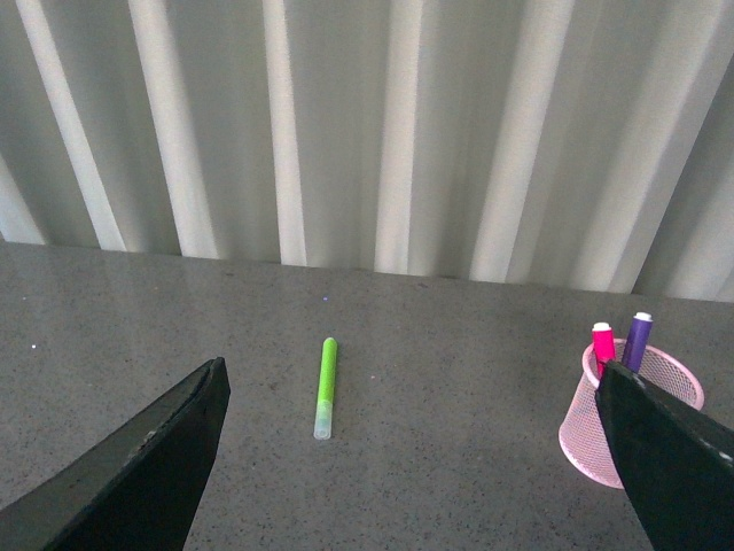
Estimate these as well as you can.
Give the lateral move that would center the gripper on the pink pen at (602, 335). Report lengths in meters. 0.172 m to the right
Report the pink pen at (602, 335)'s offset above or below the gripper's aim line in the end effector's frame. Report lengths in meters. 0.141 m down
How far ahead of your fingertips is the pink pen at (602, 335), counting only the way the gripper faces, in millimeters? 204 mm
